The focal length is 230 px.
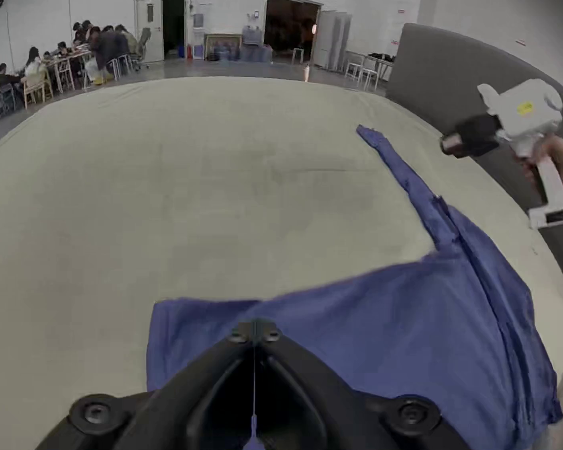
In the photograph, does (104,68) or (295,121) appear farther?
(104,68)

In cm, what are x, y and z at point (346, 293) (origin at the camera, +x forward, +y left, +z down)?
(22.6, -6.8, 7.1)

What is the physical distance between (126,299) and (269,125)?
0.474m

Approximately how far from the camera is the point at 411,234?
1.069 feet

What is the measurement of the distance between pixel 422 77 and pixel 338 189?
42.04 inches

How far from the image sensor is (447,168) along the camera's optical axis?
1.856 ft

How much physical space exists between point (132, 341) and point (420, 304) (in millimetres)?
303

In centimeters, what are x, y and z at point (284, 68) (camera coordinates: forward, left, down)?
(461.4, -18.8, -373.8)

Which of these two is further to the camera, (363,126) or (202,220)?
(363,126)

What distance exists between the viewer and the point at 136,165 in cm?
33.5

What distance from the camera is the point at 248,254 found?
9.96 inches

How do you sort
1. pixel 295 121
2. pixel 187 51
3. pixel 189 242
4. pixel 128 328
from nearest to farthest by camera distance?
pixel 128 328 → pixel 189 242 → pixel 295 121 → pixel 187 51

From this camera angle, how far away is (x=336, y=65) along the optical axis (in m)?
5.258

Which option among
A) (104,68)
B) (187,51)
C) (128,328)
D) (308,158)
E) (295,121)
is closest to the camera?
(128,328)

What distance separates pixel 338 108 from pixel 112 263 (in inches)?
31.75

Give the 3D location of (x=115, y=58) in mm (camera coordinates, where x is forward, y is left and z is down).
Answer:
(2644, 2951, -3147)

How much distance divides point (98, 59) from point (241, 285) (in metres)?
4.757

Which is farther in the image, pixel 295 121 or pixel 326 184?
pixel 295 121

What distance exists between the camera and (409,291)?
234 mm

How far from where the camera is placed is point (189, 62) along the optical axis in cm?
433.3

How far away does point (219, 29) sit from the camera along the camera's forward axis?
441.6cm

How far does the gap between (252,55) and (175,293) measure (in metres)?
6.297

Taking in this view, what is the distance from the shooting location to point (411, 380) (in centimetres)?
16.9
